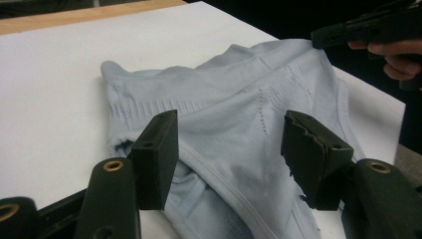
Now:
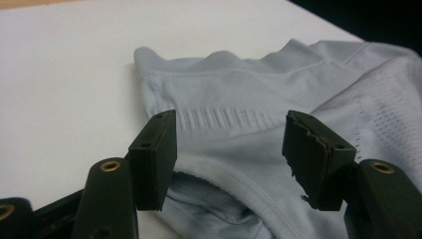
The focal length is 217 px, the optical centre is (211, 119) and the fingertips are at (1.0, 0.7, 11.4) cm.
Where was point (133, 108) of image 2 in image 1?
[101, 110]
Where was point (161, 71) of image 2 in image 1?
[123, 76]
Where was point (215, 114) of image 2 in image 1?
[163, 104]
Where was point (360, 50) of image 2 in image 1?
[284, 45]
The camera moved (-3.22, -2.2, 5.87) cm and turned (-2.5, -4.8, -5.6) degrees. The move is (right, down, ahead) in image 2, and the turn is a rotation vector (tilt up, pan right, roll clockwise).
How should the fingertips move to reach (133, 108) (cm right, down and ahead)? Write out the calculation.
Match in image 1: (101, 110)
Lens distortion: small
With the camera's turn undone = (101, 110) rotated by (2.5, 4.8, 5.6) degrees = (124, 92)
Disparity in y = 92 - 108 = -16 px
Pixels from centre = 92 - 119 = -27 px
Depth = (focal length * move down - pixels from centre * move ahead) / disparity = (217 * (-2.2) - (-27) * 5.87) / (-16) = (-477.4 - (-158.49)) / (-16) = -318.91 / (-16) = 19.9 cm
Right of the camera = (x - centre x) * depth / focal length = (133 - 211) * 19.9 / 217 = -7.2 cm
Down from the camera = (y - centre y) * depth / focal length = (108 - 119) * 19.9 / 217 = -1.0 cm
Offset = (right, down, depth) - fingertips = (-7.2, -1.0, 19.9) - (1.0, 0.7, 11.4) = (-8.2, -1.7, 8.5) cm
Would the fingertips close on that exact spot? no
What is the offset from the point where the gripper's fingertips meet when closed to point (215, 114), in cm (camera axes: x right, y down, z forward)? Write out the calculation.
Match in image 1: (163, 104)
Lens distortion: small
With the camera's turn undone = (163, 104) rotated by (2.5, 4.8, 5.6) degrees = (184, 91)
Disparity in x = 184 - 215 = -31 px
Pixels from centre = 184 - 211 = -27 px
Depth = (focal length * move right - pixels from centre * move ahead) / disparity = (217 * (-3.22) - (-27) * 5.87) / (-31) = (-698.74 - (-158.49)) / (-31) = -540.25 / (-31) = 17.4 cm
Right of the camera = (x - centre x) * depth / focal length = (215 - 211) * 17.4 / 217 = 0.3 cm
Down from the camera = (y - centre y) * depth / focal length = (114 - 119) * 17.4 / 217 = -0.4 cm
Offset = (right, down, depth) - fingertips = (0.3, -0.4, 17.4) - (1.0, 0.7, 11.4) = (-0.7, -1.1, 6.0) cm
Would the fingertips close on that exact spot? no
